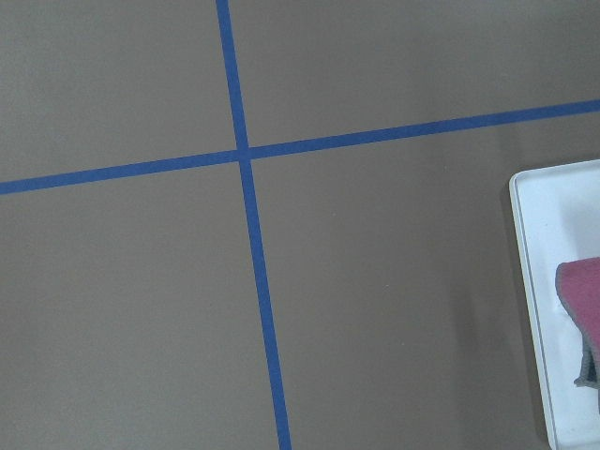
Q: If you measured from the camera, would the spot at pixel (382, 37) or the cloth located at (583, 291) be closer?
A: It looks like the cloth located at (583, 291) is nearer.
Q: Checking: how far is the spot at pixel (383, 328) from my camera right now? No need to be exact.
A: Roughly 37 cm.
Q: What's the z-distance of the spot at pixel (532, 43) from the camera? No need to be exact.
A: Its depth is about 37 cm.
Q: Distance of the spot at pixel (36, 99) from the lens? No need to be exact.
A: I'd estimate 36 cm.
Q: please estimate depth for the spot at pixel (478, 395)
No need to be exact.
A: The spot at pixel (478, 395) sits about 37 cm away.
